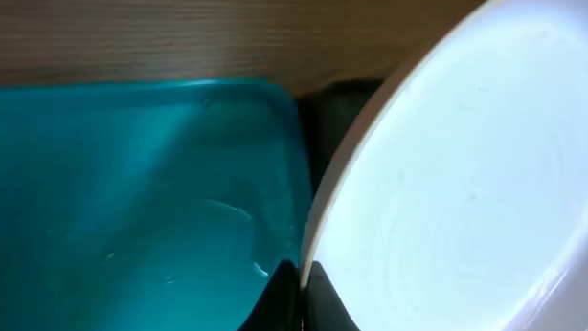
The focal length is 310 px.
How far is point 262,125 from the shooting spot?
25.6 centimetres

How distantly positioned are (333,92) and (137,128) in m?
0.148

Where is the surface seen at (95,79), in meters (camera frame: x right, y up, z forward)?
(-0.128, 0.055, 0.201)

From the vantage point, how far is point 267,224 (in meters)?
0.267

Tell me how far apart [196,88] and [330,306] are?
0.653 feet

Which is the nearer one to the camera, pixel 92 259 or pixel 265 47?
pixel 92 259

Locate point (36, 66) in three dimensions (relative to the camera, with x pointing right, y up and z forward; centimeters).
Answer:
(-15.3, 5.9, 18.6)

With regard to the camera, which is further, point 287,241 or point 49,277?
point 287,241

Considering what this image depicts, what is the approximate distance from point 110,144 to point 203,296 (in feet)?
0.433

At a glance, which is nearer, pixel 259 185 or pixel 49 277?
pixel 49 277

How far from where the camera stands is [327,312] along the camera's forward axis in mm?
63

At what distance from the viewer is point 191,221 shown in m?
0.236

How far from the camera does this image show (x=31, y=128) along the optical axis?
0.610 feet

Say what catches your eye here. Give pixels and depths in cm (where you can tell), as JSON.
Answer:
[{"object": "white plate", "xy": [461, 193]}, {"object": "tray", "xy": [135, 203], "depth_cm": 21.7}]

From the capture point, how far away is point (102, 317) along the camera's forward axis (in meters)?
0.212

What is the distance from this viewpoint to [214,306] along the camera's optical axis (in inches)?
9.83

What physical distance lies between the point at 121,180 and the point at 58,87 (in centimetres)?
6.7

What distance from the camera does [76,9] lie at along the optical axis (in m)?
0.193
